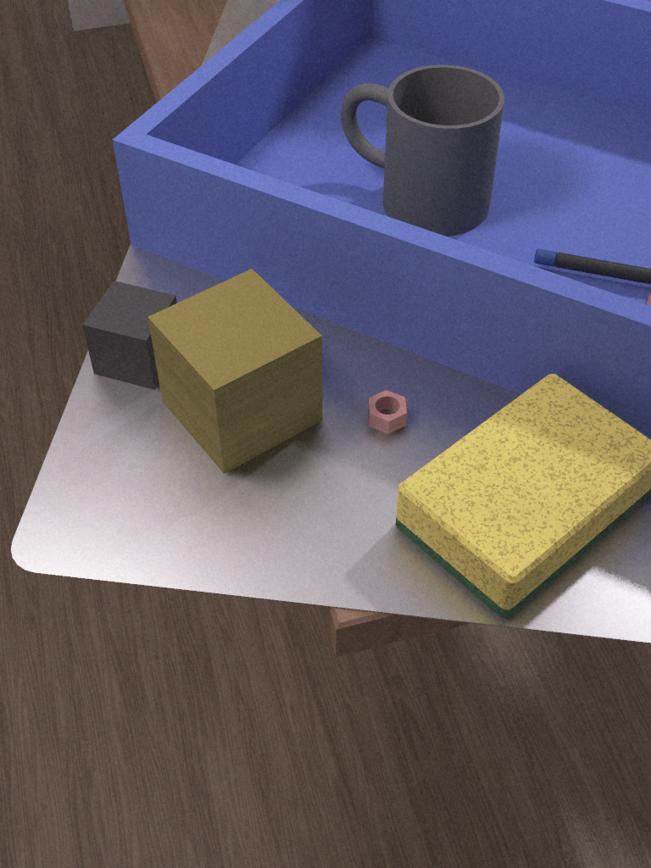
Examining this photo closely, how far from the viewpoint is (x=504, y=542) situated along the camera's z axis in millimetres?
473

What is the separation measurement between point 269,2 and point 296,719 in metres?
0.762

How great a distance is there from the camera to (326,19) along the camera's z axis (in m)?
0.745

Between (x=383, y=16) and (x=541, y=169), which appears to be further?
(x=383, y=16)

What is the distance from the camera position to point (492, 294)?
0.538 metres

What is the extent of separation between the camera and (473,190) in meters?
0.638

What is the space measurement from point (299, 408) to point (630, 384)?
6.51 inches

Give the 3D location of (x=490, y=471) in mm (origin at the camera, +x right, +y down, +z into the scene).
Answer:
(77, 18, 500)

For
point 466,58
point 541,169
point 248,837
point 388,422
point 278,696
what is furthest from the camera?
point 278,696

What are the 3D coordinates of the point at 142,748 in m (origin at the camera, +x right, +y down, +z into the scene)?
(-0.204, 0.352, 1.197)

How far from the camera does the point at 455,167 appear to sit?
62.0 cm

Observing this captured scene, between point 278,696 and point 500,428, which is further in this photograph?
point 278,696

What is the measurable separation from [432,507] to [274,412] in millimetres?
98

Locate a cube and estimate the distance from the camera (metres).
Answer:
(125, 333), 0.554 metres

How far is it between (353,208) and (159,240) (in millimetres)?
140

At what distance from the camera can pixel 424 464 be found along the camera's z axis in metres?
0.544

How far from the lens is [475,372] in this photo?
582 millimetres

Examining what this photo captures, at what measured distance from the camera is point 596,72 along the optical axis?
2.435ft

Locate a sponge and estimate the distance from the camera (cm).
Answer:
(525, 492), 49.1 cm
